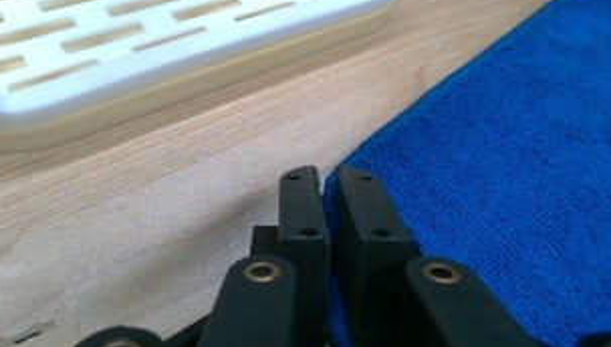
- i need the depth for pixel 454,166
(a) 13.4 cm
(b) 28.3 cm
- a
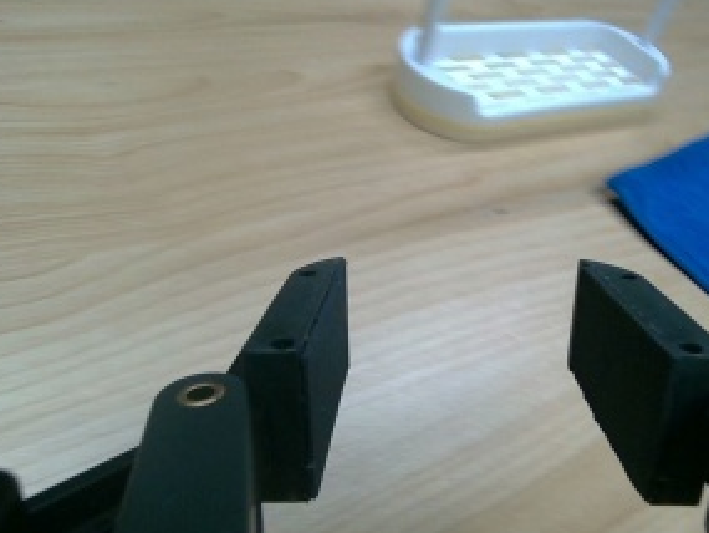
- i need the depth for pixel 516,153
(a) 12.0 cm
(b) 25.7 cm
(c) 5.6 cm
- b
